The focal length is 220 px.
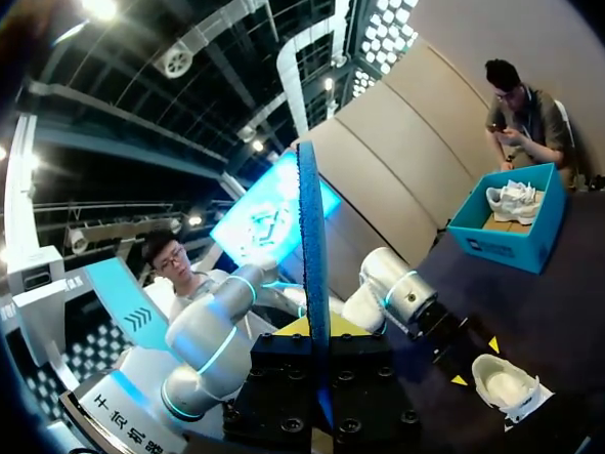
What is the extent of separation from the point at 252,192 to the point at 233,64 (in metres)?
3.853

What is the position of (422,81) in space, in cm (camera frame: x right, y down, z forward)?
(135.4, -174.8, 182.4)

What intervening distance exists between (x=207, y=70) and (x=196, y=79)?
302mm

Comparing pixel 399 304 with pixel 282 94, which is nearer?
pixel 399 304

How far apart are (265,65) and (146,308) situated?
5.425m

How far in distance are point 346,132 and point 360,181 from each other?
1.879 feet

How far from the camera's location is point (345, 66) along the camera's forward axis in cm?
495.5

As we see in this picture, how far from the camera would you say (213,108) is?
4460 millimetres

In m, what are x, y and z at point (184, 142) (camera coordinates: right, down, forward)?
(-3.114, -2.185, 4.735)

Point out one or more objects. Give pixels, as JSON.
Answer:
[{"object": "shoe", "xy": [506, 384]}, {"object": "insole", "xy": [312, 248]}]

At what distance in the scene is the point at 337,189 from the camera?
76.40 inches

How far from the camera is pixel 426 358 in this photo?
451 millimetres

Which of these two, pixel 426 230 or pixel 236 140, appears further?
pixel 236 140

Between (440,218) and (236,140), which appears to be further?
(236,140)

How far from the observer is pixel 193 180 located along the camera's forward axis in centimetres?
566.6

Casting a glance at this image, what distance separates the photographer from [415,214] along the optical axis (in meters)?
2.073

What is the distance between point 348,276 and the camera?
6.908 feet

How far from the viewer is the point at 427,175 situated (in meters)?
2.068
